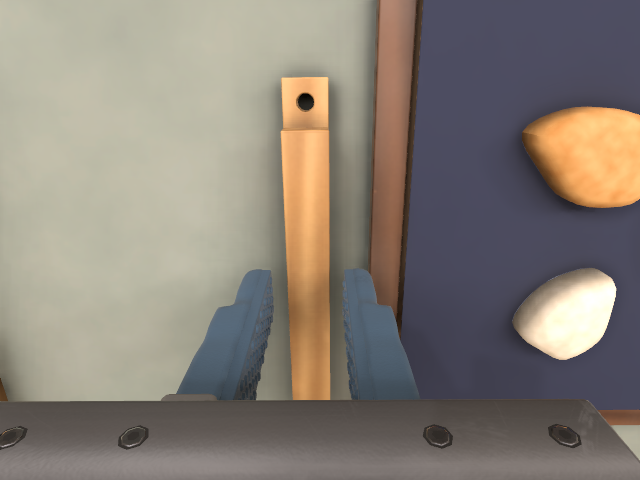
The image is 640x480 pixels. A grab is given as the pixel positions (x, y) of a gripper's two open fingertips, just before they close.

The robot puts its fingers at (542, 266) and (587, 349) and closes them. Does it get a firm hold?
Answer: Yes

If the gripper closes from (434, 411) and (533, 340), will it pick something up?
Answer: No

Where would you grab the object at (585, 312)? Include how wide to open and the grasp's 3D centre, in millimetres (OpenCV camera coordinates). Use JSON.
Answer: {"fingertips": [[516, 282], [608, 329]], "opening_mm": 53, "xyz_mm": [110, 30, 179]}

